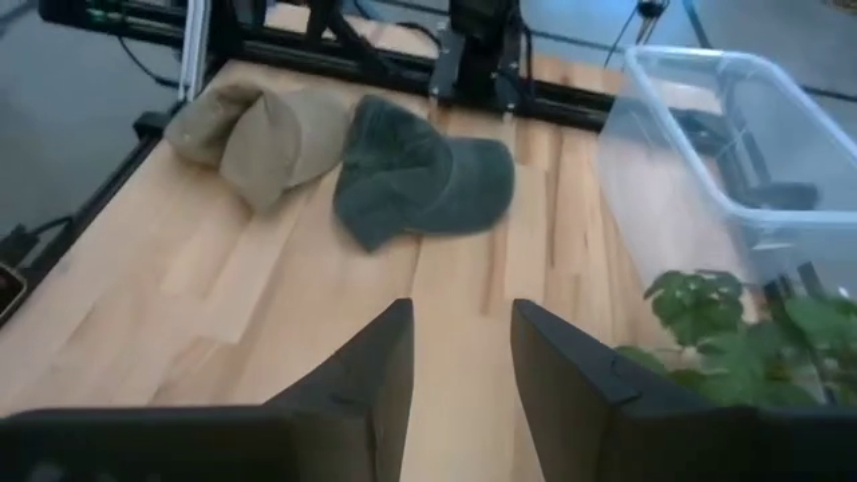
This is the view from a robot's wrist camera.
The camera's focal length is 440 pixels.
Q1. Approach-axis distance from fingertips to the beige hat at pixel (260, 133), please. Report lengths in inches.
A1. 14 inches.

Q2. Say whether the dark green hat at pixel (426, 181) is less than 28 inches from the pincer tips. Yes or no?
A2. Yes.

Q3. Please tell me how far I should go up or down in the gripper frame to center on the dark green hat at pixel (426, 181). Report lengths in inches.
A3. 2 inches down.

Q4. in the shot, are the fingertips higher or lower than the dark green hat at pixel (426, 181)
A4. Lower.

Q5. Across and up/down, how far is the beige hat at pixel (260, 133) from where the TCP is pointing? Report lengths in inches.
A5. 7 inches left / 0 inches up.

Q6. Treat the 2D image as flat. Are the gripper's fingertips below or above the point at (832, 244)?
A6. Below.

